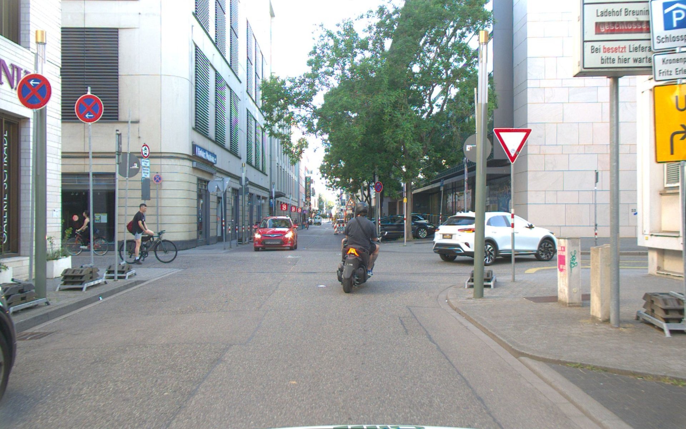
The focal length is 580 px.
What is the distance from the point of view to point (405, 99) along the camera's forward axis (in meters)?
27.8

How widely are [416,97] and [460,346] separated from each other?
883 inches

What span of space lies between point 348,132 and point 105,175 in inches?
457

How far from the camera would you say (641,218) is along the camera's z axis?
12999 mm

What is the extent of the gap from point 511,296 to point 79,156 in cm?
2266

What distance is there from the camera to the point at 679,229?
11813 millimetres

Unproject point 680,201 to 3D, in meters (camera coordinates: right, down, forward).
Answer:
(6.68, -0.18, 11.61)

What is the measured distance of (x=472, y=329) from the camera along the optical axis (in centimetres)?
795

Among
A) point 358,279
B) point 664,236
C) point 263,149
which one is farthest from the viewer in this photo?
point 263,149

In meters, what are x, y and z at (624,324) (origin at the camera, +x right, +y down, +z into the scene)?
(3.50, 1.38, 7.34)

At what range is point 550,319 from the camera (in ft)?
26.6

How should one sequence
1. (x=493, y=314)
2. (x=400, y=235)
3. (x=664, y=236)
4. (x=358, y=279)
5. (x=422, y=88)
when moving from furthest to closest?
(x=400, y=235), (x=422, y=88), (x=664, y=236), (x=358, y=279), (x=493, y=314)

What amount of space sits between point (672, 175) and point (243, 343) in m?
10.2

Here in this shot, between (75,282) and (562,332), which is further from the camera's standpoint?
(75,282)

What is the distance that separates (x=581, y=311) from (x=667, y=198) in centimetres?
532

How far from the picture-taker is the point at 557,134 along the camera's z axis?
3036cm

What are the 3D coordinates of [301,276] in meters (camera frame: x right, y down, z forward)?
(-1.12, 1.49, 13.82)

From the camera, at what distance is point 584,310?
873 cm

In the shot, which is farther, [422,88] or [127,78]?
[422,88]

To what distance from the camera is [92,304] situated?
35.0ft

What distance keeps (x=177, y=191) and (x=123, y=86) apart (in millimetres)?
5191

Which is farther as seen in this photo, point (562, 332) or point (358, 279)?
point (358, 279)

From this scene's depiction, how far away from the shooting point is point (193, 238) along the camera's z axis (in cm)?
2810
